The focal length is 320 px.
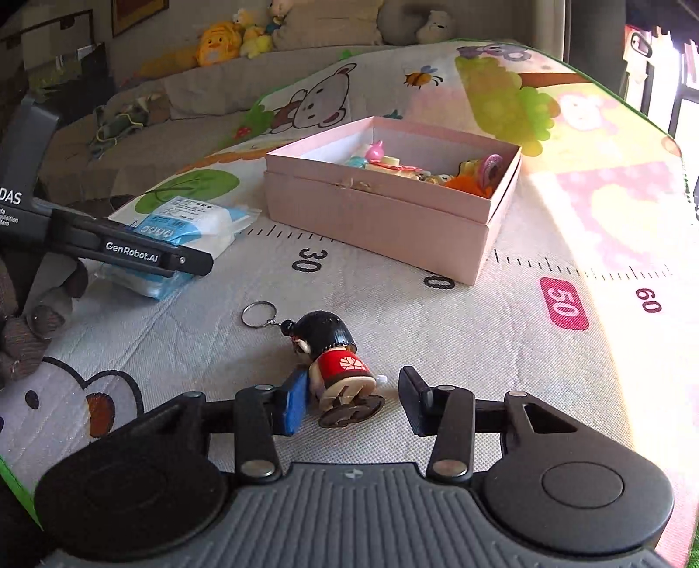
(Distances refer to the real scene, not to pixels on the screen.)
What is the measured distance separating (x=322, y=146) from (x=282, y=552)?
13.58 inches

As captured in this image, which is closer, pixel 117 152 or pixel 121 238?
pixel 121 238

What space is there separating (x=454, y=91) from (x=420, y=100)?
0.224 feet

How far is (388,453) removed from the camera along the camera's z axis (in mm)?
139

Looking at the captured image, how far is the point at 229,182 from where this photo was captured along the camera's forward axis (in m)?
0.396

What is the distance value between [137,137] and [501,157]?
5.103 ft

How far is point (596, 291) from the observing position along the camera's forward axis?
22.0 cm

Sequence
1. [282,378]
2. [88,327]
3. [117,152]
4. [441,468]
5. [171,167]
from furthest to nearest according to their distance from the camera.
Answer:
[117,152] → [171,167] → [88,327] → [282,378] → [441,468]

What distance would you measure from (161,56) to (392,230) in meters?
2.034

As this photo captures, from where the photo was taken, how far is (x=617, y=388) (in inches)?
5.87

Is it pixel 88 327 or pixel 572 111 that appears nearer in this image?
pixel 88 327

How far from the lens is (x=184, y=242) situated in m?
0.223

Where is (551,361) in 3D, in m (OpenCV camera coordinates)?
(0.124, 0.042, 0.173)

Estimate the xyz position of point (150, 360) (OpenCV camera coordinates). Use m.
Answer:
(-0.133, 0.044, 0.179)

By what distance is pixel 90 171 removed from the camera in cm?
100.7

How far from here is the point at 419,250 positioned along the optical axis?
236 millimetres

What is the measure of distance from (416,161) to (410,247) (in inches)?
7.35

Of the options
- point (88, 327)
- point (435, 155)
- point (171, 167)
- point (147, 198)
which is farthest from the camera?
point (171, 167)

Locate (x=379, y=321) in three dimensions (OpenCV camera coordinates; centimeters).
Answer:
(1.6, 1.8, 20.5)

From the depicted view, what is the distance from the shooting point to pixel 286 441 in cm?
14.4

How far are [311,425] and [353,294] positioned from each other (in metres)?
0.100

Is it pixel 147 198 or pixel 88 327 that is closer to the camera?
pixel 88 327

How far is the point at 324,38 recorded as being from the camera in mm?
1009
